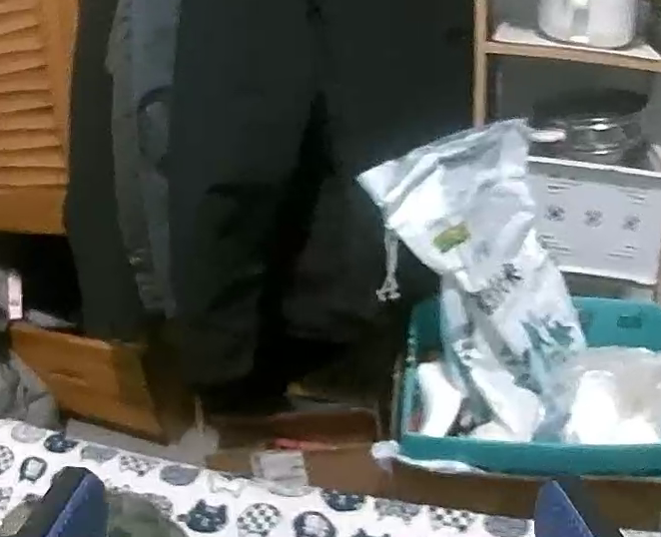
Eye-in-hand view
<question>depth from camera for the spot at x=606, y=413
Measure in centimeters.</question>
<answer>62.1 centimeters.</answer>
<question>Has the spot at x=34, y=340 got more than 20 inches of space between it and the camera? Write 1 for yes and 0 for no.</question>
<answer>1</answer>
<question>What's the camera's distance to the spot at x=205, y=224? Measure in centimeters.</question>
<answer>67.7 centimeters.</answer>
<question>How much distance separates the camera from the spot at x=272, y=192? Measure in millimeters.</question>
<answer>688 millimeters.</answer>
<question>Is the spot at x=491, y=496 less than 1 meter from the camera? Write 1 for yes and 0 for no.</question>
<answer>1</answer>
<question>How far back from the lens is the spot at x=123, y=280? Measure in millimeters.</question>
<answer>808 millimeters.</answer>
